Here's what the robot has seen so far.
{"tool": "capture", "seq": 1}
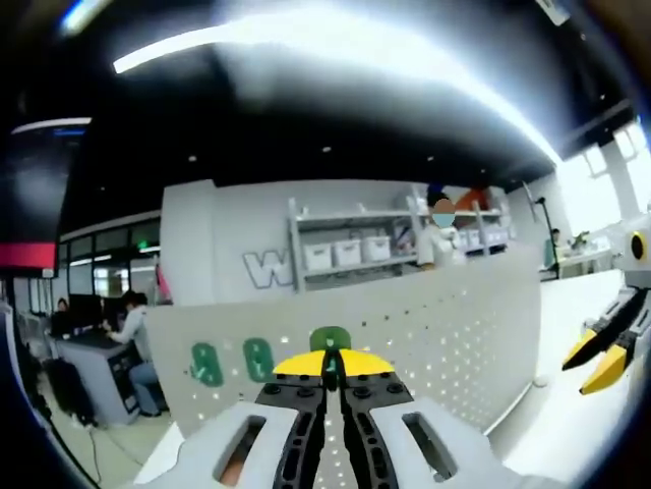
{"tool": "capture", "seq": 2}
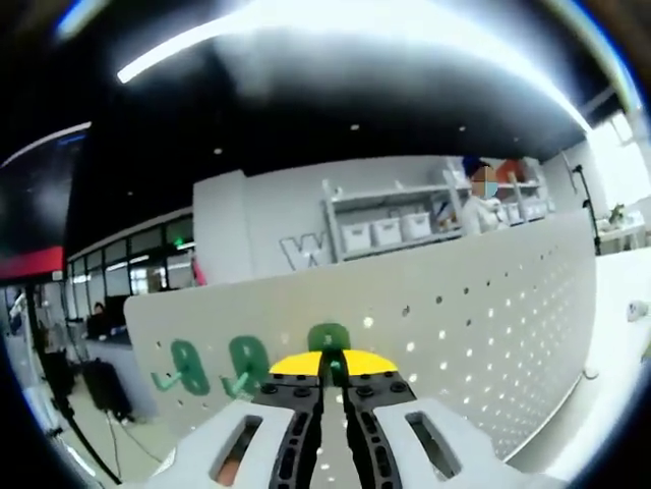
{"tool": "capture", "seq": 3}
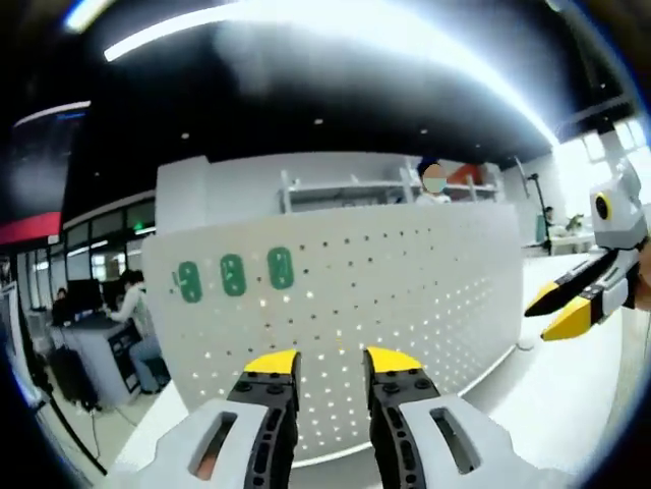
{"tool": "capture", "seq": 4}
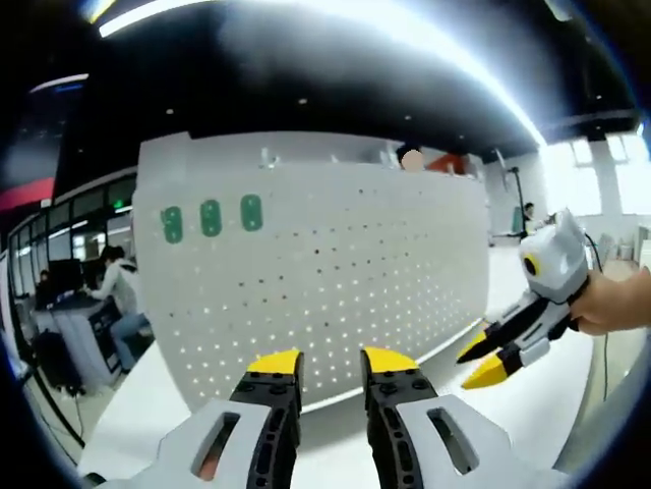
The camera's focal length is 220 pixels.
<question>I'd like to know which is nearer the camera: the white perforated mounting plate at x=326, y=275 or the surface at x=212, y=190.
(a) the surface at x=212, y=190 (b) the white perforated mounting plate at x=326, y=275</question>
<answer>a</answer>
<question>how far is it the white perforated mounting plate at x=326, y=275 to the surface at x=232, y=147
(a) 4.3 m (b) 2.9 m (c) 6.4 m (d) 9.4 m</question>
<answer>b</answer>
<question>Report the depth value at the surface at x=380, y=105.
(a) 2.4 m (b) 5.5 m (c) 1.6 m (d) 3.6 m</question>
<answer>a</answer>
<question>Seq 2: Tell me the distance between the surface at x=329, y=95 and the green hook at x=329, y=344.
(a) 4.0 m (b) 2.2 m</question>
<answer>b</answer>
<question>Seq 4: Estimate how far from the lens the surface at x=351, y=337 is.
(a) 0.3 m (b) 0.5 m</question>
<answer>a</answer>
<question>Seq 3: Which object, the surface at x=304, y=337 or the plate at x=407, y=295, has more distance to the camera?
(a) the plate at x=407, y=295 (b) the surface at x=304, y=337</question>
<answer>a</answer>
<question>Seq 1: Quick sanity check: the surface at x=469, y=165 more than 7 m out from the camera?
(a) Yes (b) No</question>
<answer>b</answer>
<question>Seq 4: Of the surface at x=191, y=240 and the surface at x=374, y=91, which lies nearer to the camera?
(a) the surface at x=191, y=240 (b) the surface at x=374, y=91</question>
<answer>a</answer>
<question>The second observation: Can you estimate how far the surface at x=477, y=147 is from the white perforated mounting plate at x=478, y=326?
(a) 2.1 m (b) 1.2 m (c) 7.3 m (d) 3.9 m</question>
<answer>d</answer>
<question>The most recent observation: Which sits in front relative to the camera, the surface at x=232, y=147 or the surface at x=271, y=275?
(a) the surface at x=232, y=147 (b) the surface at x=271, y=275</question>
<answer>b</answer>
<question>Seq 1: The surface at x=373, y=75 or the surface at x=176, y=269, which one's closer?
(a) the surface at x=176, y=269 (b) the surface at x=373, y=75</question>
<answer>b</answer>
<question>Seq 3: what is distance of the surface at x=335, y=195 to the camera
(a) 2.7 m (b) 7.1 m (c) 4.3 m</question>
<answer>a</answer>
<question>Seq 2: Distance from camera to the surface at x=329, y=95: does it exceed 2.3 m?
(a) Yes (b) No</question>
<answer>b</answer>
